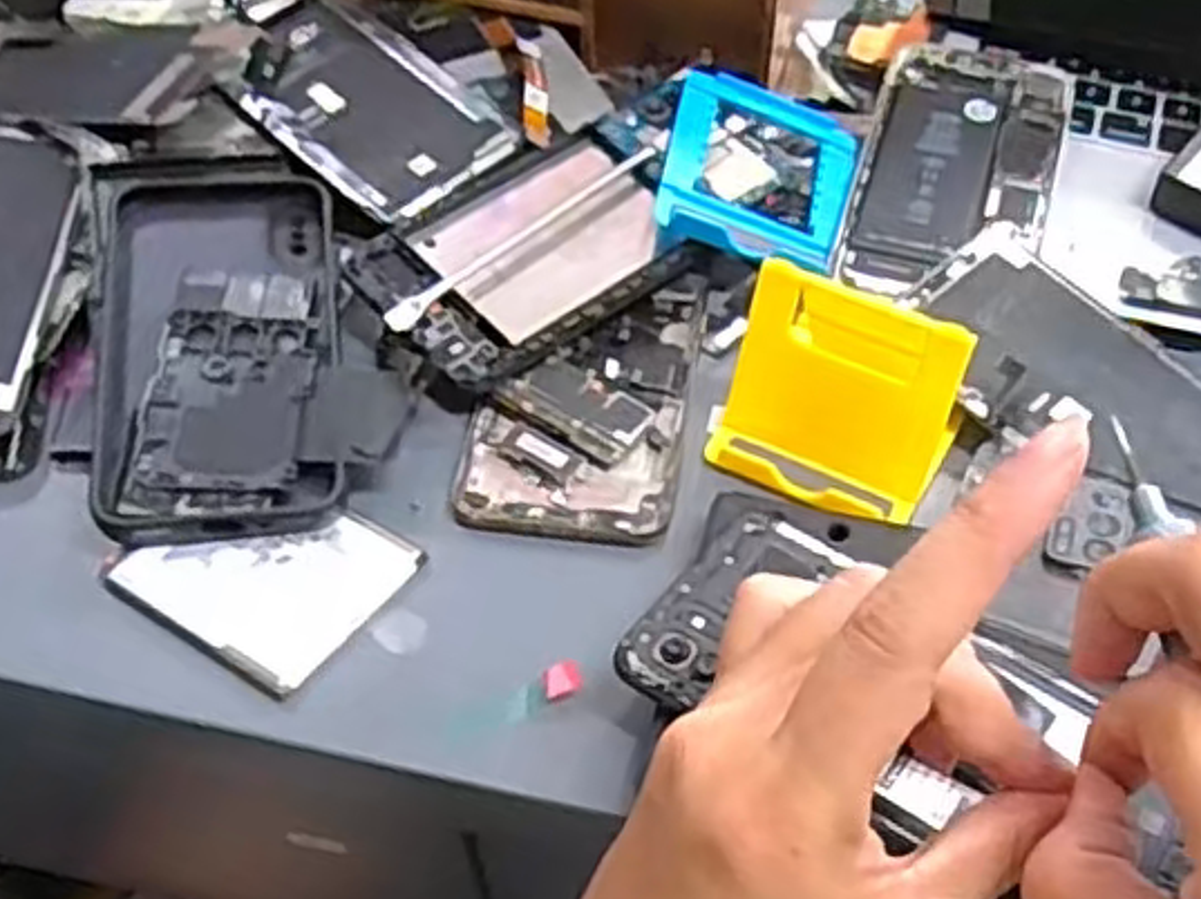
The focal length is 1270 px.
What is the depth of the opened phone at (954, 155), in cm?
49.0
